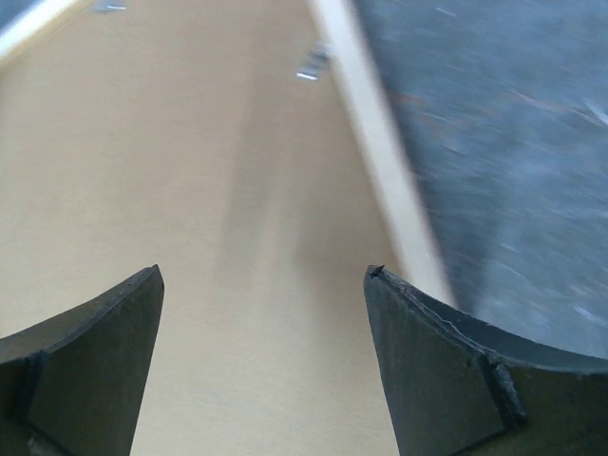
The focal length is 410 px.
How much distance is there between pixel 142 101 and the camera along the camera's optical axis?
25.8 cm

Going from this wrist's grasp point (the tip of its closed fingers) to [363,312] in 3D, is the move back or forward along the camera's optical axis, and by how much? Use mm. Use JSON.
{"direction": "forward", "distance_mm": 66}

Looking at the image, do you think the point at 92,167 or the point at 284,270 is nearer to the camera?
the point at 284,270

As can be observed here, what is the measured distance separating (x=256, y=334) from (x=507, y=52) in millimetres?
188

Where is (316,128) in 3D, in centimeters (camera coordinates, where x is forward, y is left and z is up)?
(22.2, -0.6, 5.3)

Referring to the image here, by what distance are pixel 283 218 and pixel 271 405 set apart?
10.4 centimetres

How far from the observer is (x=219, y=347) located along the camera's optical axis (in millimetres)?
241

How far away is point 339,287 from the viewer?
0.716ft

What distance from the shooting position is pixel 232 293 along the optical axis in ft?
0.783

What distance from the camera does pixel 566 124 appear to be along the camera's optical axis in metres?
0.187

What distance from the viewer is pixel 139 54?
10.17 inches

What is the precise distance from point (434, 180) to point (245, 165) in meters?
0.102

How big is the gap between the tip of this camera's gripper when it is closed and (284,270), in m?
0.080

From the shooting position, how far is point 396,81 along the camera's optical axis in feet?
0.687

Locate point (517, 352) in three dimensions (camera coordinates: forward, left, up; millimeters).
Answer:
(76, -38, -22)

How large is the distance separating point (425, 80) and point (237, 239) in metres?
0.130

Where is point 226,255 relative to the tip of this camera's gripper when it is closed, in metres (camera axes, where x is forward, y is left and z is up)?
(0.091, 0.031, 0.001)

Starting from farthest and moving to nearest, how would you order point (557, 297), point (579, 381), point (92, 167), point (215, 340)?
point (92, 167)
point (215, 340)
point (557, 297)
point (579, 381)

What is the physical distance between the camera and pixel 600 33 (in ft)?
0.602

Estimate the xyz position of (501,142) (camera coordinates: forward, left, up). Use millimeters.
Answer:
(195, -89, 39)

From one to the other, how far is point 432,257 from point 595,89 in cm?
9.7

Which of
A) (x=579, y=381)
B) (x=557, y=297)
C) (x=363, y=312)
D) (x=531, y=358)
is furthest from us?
(x=363, y=312)

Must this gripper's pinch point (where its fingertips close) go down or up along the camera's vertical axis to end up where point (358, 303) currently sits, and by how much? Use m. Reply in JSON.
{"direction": "down", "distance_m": 0.022}

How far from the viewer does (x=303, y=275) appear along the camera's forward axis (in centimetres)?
22.5

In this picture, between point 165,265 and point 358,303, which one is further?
point 165,265

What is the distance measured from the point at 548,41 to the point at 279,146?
13.2 centimetres

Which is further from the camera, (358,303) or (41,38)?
(41,38)
